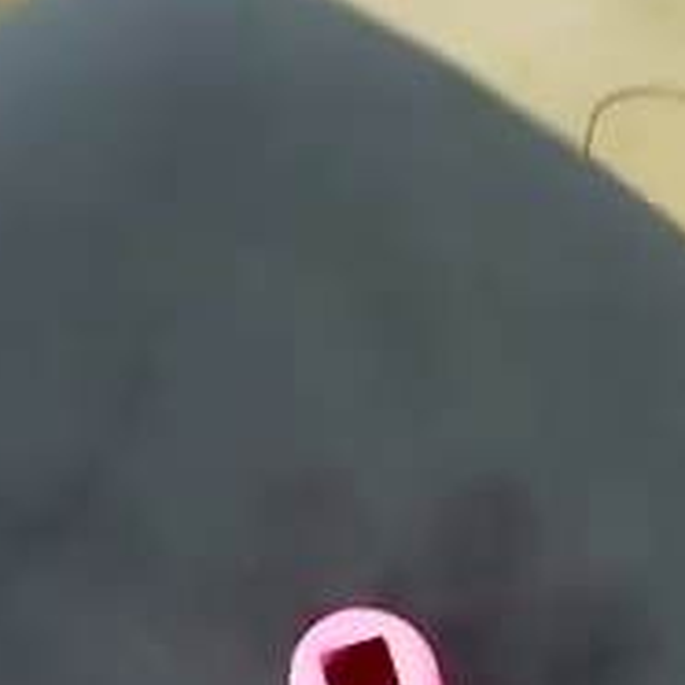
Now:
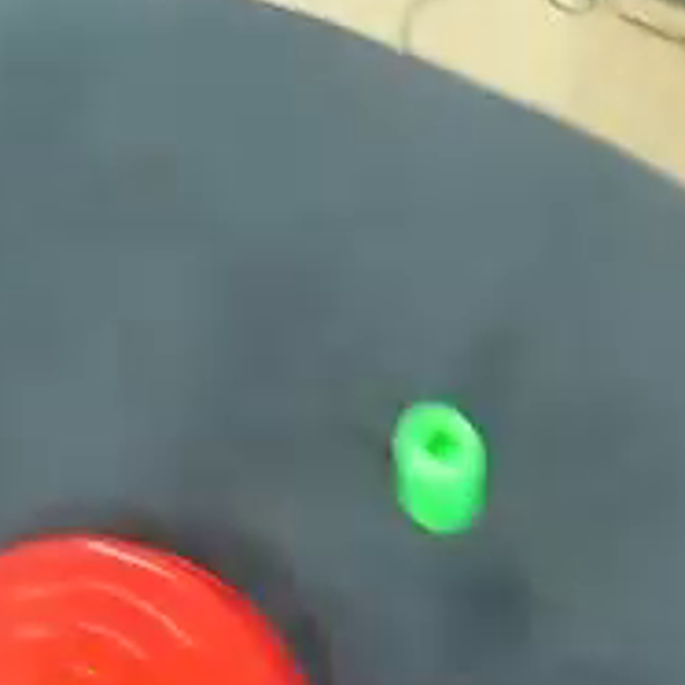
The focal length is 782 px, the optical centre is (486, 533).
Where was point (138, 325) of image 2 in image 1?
[302, 541]
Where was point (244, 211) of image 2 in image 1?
[469, 414]
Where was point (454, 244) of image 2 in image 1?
out of view
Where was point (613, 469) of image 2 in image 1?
out of view
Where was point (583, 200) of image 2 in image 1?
out of view
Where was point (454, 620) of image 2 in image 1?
out of view
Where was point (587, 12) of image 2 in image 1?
out of view
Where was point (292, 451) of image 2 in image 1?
out of view
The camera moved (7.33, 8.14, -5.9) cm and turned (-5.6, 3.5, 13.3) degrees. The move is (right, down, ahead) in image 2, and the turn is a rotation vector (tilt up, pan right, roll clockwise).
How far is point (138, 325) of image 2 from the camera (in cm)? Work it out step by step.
Same point in image 1: (302, 541)
Lens distortion: too large to triangulate
Estimated depth ≈ 29.6 cm
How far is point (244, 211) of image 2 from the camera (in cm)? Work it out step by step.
Same point in image 1: (469, 414)
Lens distortion: too large to triangulate
Estimated depth ≈ 31.1 cm
